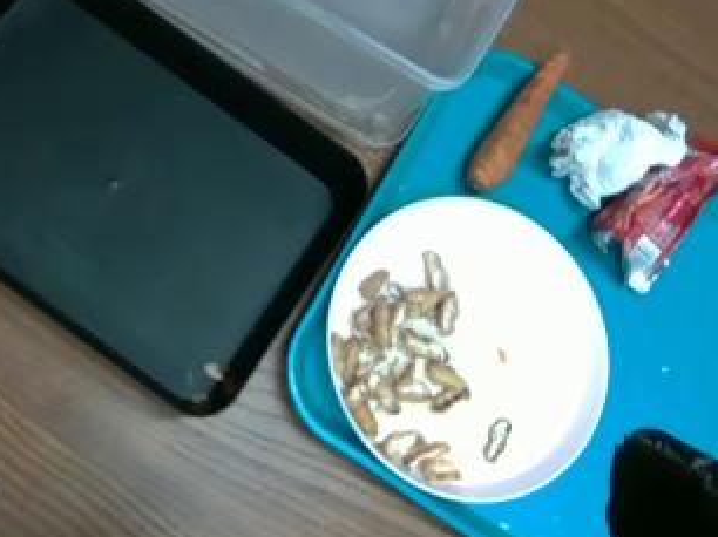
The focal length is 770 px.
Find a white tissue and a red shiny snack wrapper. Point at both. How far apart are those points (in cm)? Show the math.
White tissue: at (611, 144), depth ≈ 51.2 cm
Red shiny snack wrapper: at (648, 219), depth ≈ 51.5 cm
Gap in the image plane ≈ 5.8 cm
Depth gap = 51.5 − 51.2 = 0.3 cm
Total distance = √(gap in the image plane² + depth gap²) = √(5.8² + 0.3²) = 5.8 cm
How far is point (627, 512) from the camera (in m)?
0.09
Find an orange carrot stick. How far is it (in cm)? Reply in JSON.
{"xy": [496, 160], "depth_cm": 50.5}
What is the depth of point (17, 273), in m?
0.45
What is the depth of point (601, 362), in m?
0.48
